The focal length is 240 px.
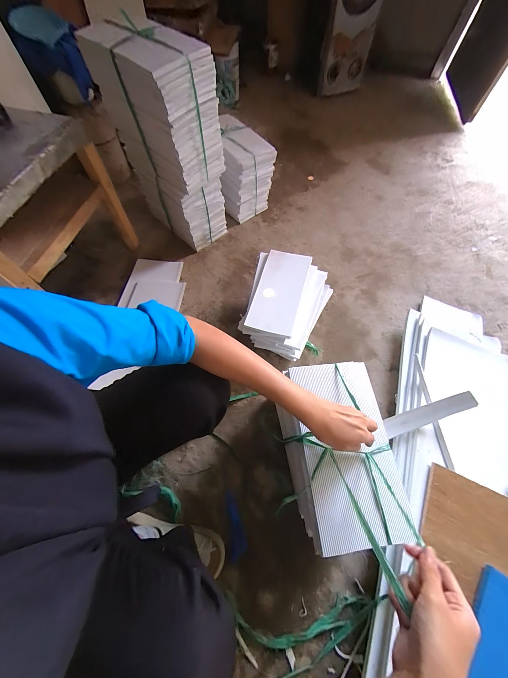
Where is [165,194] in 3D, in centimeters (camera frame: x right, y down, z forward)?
(-28.0, -45.6, 76.0)

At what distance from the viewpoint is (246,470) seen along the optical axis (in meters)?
0.60

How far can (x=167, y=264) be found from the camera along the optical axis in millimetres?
856

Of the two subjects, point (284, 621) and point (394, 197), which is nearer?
point (284, 621)

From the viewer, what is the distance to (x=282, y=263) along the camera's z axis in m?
0.72

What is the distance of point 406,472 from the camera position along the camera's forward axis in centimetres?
55.5

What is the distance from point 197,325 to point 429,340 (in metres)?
0.69

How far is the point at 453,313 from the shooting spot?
769mm

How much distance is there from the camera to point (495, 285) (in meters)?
0.88

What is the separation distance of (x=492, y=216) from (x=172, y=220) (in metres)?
1.35

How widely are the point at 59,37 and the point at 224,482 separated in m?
1.38

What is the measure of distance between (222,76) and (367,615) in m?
2.02

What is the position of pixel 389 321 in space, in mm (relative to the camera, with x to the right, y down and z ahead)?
(449, -58, 793)

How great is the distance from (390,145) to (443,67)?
1051 mm

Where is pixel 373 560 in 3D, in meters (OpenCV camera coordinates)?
(0.261, 0.484, 0.524)

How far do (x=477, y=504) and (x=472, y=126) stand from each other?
1.89 meters

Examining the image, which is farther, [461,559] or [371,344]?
[371,344]

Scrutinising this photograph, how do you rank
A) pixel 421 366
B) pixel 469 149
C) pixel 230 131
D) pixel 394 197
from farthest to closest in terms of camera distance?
1. pixel 469 149
2. pixel 394 197
3. pixel 230 131
4. pixel 421 366

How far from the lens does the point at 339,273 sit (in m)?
0.88

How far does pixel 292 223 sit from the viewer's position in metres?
0.99

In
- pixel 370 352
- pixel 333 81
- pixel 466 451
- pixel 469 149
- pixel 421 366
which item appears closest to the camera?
pixel 466 451

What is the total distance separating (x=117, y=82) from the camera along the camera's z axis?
56.7 centimetres
